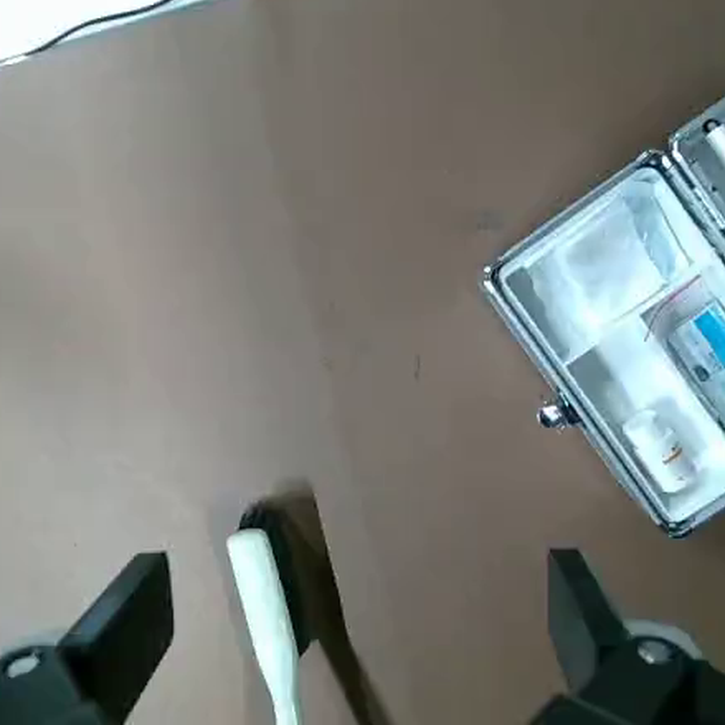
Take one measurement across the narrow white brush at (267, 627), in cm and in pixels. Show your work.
Physical span ≈ 3.8 cm
Edge pixels: (250, 632), (292, 621)
Span in the image = √((292 − 250)² + (632 − 621)²) = 43 px
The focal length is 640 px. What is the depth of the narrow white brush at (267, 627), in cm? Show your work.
Distance from the camera = focal length × physical span ÷ span in the image = 640 × 3.8 ÷ 43 = 56.6 cm
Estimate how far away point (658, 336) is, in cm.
48.8
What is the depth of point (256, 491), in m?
0.617
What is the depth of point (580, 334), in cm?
48.9
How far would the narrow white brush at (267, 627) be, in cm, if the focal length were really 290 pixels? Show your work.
Distance from the camera = focal length × physical span ÷ span in the image = 290 × 3.8 ÷ 43 = 25.6 cm
